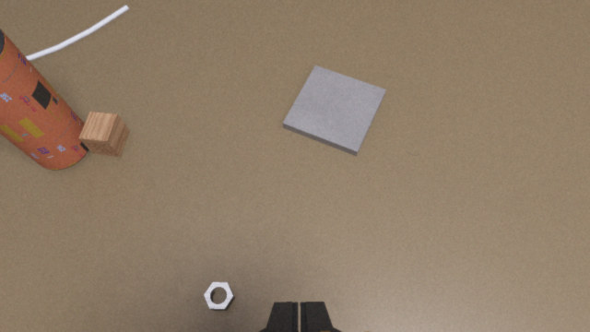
As seen in the photo, which lies farther from the camera: the tile at (335, 110) or the nut at (211, 292)? Tell me briefly.
The more distant is the tile.

Roughly how far is the tile at (335, 110) from the nut at (211, 292) in the actual scene? Tell me briefly.
19.1 cm or so.

What's the range from the camera to the block at (104, 134)? Tell me briefly.
The block at (104, 134) sits about 36.4 cm away.

how far away is the can at (36, 112) from the camera in this shot
Tell me briefly.
32.1 cm.

Taking 20 cm as the threshold, is pixel (548, 151) beyond it from the camera? Return a boolean.
True

How far apart, point to point, are the can at (36, 112) and the block at (104, 134)? Tell me briefly.
My estimate is 5.5 cm.

What distance separates pixel (118, 272) from the camera? Tell me briefly.
It's roughly 34.2 cm from the lens.

Where along the depth axis is pixel (64, 188), counting from the camera? Tell me briefly.
Maybe 37.7 cm.

